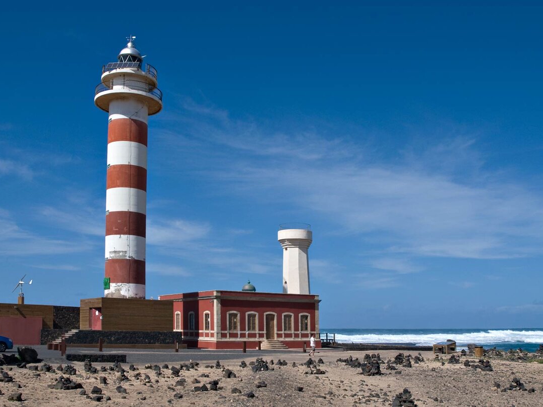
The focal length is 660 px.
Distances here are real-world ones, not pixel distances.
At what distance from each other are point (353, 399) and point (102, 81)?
2485 centimetres

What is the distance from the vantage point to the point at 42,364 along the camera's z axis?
21.3m

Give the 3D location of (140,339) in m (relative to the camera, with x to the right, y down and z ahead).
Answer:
(-6.88, 7.11, 34.62)

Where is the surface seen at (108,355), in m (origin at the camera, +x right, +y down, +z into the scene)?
(-5.99, 5.60, 24.40)

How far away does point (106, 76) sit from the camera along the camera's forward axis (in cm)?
3632

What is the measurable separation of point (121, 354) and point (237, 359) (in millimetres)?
5076

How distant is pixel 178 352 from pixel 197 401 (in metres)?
16.5

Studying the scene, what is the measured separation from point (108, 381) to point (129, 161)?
58.9 ft

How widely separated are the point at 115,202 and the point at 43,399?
64.8 ft

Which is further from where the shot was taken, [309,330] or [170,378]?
[309,330]

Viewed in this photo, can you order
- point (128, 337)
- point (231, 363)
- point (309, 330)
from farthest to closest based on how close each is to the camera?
point (309, 330)
point (128, 337)
point (231, 363)

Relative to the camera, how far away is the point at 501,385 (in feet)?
75.6

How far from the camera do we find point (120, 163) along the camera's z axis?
115 feet

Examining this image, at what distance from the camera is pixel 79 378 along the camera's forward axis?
19036 millimetres

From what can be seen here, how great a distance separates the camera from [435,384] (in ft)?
73.5

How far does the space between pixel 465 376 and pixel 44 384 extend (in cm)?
1573

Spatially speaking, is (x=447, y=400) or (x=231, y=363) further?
(x=231, y=363)

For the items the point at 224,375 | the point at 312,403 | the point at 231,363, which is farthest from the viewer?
the point at 231,363

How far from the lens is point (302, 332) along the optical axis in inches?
1651

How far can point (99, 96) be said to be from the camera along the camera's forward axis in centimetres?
3613

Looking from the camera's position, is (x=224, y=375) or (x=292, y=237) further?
(x=292, y=237)

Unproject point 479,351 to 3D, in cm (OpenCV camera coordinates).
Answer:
(1197, 850, 3796)

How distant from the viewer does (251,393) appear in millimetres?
17346
